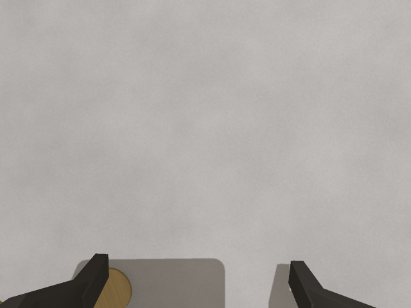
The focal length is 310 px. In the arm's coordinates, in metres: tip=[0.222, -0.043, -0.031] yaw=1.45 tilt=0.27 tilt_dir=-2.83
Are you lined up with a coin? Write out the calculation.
Coin: pixel (115, 290)
Where the gripper would land: (204, 255)
Offset right in the picture ≈ -0.042 m
Offset up in the picture ≈ -0.020 m
Picture right, in the arm's axes = (cos(yaw), sin(yaw)) = (cos(1.45), sin(1.45)) = (0.121, 0.993)
Picture up, in the arm's axes = (-sin(yaw), cos(yaw)) = (-0.993, 0.121)
Move = offset right · picture right + offset up · picture up = -0.042 · (0.121, 0.993) + (-0.020) · (-0.993, 0.121) = (0.015, -0.044) m
New position = tip + move = (0.222, -0.043) + (0.015, -0.044) = (0.237, -0.087) m
Distance to move = √(0.015² + (-0.044)²) = 0.046 m
Lined up (within 0.02 m)? 0.046 ≥ 0.02, so no
